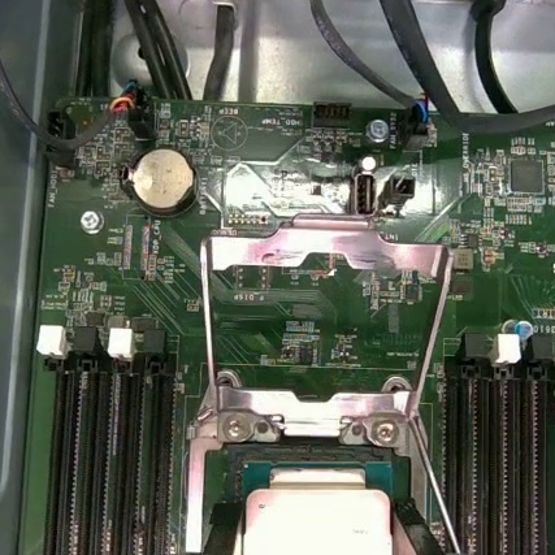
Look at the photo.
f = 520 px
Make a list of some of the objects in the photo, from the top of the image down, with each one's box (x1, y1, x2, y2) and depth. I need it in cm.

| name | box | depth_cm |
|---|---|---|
| black cable | [203, 5, 235, 101] | 19.2 |
| black cable | [474, 14, 517, 114] | 18.5 |
| silver screw | [365, 120, 390, 143] | 17.6 |
| silver screw | [81, 211, 104, 234] | 17.0 |
| metal CPU socket bracket | [186, 214, 452, 551] | 16.1 |

